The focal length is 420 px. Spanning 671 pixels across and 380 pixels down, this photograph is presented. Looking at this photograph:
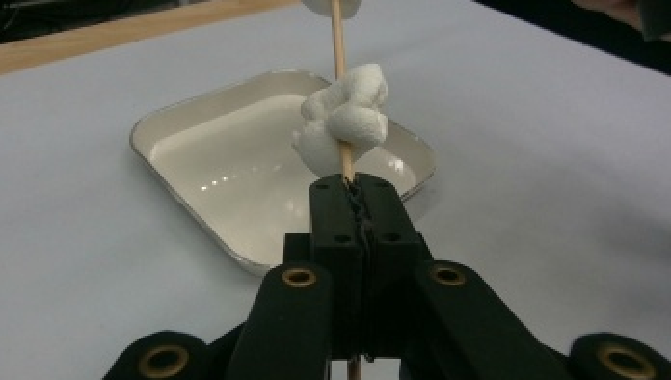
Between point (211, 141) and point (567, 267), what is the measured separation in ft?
0.754

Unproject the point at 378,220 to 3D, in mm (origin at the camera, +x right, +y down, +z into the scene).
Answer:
(9, 6, 88)

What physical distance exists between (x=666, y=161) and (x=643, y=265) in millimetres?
130

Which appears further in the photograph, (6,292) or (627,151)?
(627,151)

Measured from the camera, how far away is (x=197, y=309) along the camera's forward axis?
191 millimetres

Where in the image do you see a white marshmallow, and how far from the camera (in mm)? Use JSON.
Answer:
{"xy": [344, 118], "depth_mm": 123}

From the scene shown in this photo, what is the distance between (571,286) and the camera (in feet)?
0.765

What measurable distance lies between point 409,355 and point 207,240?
0.164 metres

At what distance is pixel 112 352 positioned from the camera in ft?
0.559

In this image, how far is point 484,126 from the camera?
0.339 metres

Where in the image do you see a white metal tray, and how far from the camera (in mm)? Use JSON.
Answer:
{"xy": [218, 159], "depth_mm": 266}

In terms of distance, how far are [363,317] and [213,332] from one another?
0.124 meters

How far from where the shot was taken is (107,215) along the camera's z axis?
0.223 m

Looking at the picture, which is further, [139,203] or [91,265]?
[139,203]

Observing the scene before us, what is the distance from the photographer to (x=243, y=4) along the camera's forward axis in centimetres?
50.1

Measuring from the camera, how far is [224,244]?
201mm

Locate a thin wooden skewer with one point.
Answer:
[338,39]

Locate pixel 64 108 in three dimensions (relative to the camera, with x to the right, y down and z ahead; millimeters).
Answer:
(-193, -58, 285)

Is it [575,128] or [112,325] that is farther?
[575,128]

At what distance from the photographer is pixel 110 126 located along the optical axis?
278mm
